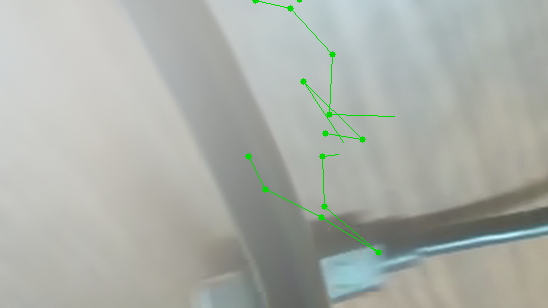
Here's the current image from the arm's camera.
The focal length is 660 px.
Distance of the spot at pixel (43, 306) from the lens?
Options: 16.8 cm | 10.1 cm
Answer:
10.1 cm
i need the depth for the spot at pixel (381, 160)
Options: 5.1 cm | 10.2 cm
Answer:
10.2 cm
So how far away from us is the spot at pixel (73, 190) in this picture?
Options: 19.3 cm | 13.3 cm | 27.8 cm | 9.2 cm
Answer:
9.2 cm
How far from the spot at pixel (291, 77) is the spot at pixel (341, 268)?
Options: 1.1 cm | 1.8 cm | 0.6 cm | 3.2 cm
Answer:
3.2 cm
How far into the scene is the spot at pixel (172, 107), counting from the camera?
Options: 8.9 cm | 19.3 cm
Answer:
8.9 cm
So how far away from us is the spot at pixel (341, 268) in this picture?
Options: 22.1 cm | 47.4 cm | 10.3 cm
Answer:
10.3 cm
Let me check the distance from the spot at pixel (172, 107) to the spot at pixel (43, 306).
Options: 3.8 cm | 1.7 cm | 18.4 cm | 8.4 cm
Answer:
3.8 cm
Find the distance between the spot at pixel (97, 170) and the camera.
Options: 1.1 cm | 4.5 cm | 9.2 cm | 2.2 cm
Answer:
9.2 cm
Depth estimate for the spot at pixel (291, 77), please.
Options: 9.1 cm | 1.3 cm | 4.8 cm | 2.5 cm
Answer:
9.1 cm
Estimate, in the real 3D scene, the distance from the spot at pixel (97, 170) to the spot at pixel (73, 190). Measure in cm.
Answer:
0.4 cm
